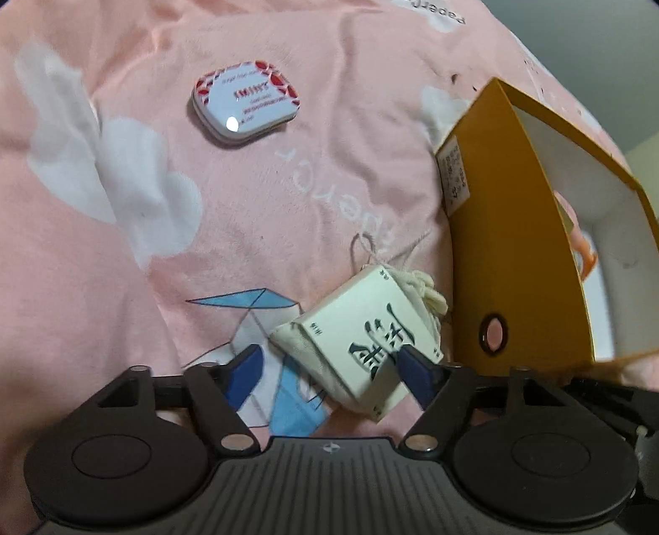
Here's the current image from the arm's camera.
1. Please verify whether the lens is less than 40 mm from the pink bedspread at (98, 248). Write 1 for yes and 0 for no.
0
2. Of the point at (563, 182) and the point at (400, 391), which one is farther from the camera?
The point at (563, 182).
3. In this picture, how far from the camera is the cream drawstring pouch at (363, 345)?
Approximately 153 mm.
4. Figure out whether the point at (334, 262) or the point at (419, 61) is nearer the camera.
The point at (334, 262).
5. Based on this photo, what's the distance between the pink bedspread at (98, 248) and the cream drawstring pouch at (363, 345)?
Approximately 128 mm.
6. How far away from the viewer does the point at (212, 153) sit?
Approximately 153 mm.
